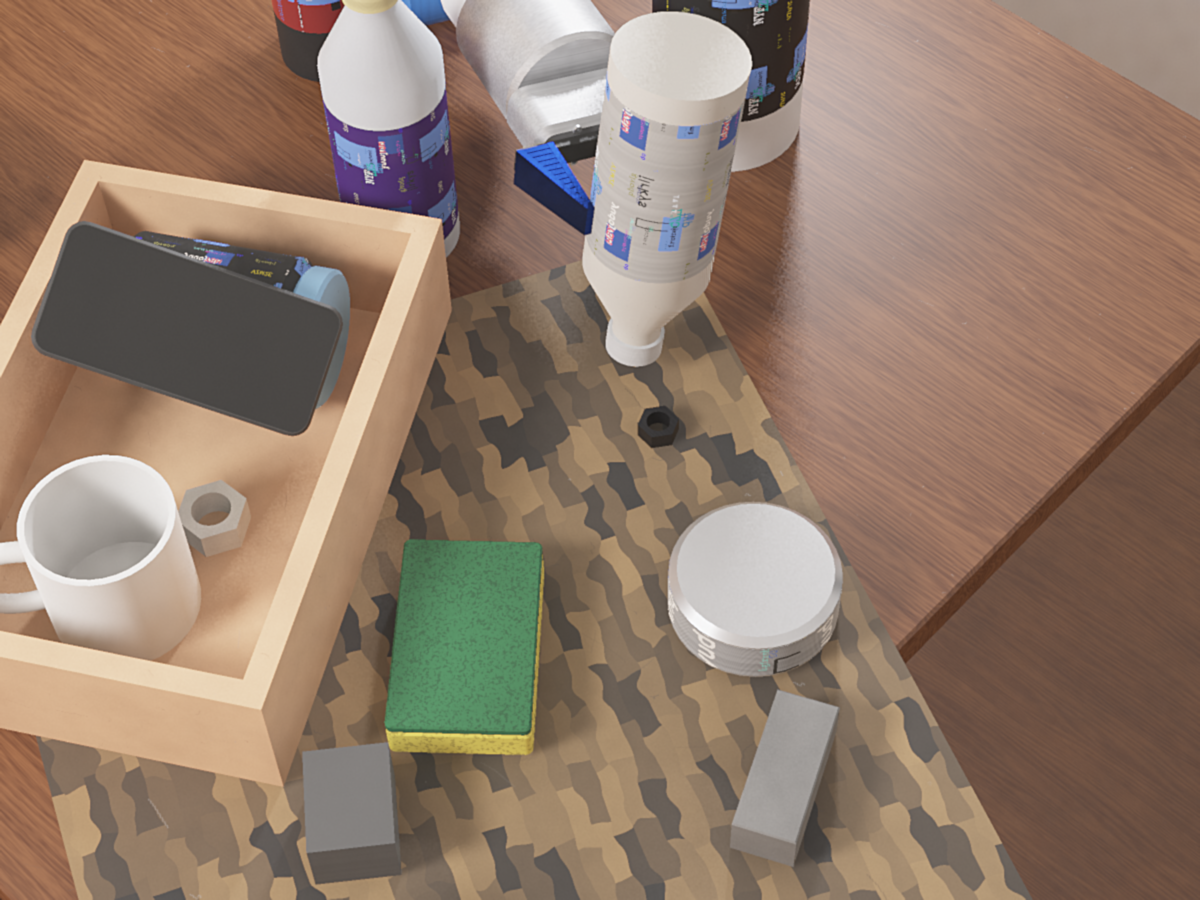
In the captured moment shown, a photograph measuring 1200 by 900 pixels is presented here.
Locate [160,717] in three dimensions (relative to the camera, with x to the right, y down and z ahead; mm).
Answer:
(-203, 123, 1003)

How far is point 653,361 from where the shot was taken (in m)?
1.16

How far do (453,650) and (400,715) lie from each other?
0.04m

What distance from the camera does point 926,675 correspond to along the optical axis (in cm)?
196.4

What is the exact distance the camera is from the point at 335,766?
1.00 meters

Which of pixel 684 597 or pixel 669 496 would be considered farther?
pixel 669 496

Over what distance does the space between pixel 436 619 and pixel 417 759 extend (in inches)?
2.68

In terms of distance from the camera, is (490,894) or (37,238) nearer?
(490,894)

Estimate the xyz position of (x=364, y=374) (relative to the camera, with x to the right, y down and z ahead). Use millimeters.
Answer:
(-117, -38, 1083)

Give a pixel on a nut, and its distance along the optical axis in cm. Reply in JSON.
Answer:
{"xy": [661, 418], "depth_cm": 115.2}

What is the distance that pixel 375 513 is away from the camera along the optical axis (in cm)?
111.5

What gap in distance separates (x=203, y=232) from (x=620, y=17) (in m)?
0.32

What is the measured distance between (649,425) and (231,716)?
0.29 metres

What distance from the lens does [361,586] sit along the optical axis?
109.8 centimetres

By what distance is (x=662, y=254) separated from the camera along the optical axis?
1067 millimetres

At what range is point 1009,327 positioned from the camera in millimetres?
1191

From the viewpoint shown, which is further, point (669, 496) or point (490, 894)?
point (669, 496)

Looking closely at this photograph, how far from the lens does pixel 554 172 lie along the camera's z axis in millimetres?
1086
